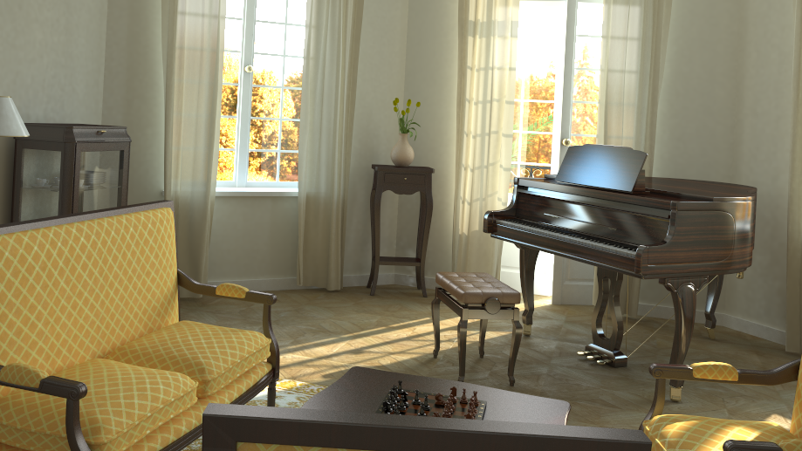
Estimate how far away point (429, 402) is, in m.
2.720
